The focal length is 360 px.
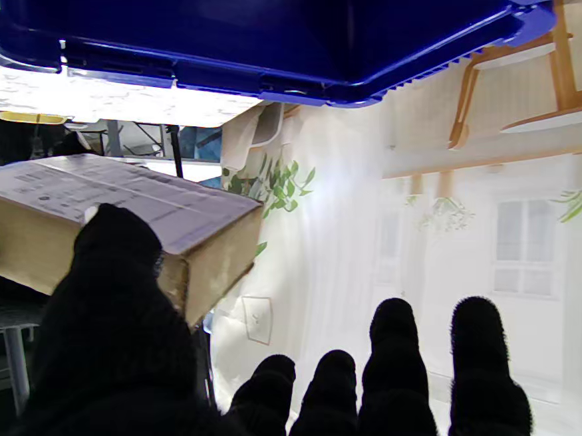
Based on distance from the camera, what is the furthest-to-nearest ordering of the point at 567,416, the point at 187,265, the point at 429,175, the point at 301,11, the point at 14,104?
the point at 14,104 > the point at 429,175 > the point at 567,416 > the point at 301,11 > the point at 187,265

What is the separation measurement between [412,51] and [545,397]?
49.4 centimetres

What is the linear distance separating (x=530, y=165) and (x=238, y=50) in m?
0.49

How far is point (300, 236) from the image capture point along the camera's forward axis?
0.86m

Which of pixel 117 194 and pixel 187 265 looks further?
pixel 117 194

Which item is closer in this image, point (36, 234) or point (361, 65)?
point (36, 234)

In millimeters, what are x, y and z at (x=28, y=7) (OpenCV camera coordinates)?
(-157, -126, 235)

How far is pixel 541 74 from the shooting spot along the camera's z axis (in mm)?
563

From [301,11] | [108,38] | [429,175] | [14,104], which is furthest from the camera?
[14,104]

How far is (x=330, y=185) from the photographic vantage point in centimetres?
81.2

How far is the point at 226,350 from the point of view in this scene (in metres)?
1.04

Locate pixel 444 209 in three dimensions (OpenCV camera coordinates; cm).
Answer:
(27.7, -1.4, 63.7)

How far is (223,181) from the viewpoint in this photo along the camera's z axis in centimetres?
109.9

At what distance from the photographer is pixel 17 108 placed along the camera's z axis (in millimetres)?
814

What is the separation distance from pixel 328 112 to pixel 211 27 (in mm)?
519

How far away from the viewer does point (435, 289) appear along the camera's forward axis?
0.62 meters

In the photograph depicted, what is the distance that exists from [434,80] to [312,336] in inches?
23.30

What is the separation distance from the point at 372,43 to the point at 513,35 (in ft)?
0.42

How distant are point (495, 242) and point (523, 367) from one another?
7.49 inches

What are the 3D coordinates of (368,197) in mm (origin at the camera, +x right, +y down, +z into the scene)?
(165, -43, 762)

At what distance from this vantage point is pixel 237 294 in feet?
3.32

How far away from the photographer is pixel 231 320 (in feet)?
3.38

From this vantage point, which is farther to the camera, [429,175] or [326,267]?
[326,267]
